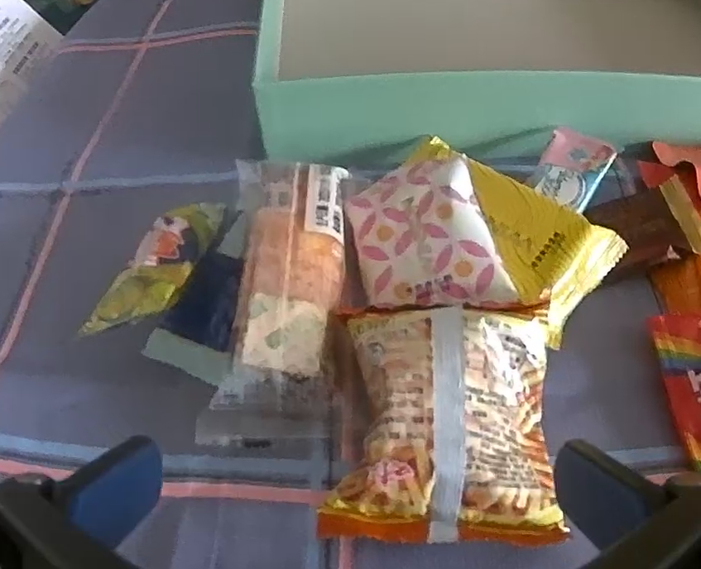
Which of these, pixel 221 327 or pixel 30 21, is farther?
pixel 30 21

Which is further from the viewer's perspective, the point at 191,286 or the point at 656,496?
the point at 191,286

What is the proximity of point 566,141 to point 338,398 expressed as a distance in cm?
18.4

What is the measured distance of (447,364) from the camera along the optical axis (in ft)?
0.672

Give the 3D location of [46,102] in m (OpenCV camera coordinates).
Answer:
(-0.223, -0.135, 0.399)

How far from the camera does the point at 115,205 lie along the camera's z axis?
1.061 ft

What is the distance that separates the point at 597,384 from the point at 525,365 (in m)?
0.044

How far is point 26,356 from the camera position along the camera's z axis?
10.27 inches

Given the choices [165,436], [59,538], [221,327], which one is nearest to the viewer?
[59,538]

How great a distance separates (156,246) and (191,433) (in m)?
0.078

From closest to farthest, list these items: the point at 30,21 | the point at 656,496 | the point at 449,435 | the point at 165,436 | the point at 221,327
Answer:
1. the point at 656,496
2. the point at 449,435
3. the point at 165,436
4. the point at 221,327
5. the point at 30,21

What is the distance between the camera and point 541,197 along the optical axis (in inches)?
10.93

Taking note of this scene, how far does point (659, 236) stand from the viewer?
268 millimetres

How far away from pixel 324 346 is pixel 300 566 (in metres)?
0.082

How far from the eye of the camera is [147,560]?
0.201 metres

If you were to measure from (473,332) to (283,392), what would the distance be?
0.235ft

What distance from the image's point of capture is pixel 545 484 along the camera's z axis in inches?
7.86

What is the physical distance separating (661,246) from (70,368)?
0.916 ft

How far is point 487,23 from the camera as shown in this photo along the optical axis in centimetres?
42.4

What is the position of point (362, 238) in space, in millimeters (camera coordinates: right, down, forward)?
(5, -20, 270)

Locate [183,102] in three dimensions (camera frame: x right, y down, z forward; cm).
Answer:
(-11.0, -12.0, 38.2)

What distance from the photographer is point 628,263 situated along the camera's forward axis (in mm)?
268

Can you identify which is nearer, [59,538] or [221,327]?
[59,538]
